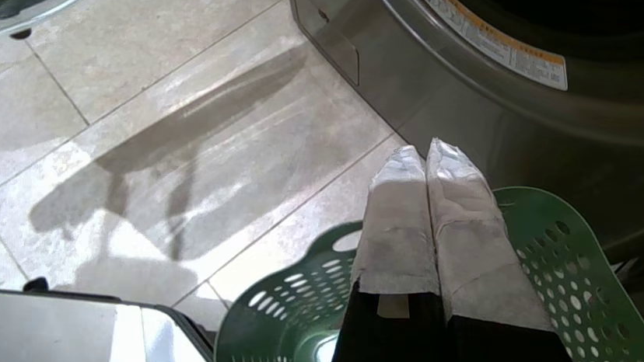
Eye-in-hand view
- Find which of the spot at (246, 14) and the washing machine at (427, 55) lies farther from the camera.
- the spot at (246, 14)
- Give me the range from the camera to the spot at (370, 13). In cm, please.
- roughly 61.6 cm
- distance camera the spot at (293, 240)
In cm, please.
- roughly 79.7 cm
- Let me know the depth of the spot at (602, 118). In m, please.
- roughly 0.425 m
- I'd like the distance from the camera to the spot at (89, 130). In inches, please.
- roughly 34.6 in
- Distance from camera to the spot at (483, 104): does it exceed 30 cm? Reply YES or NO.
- YES
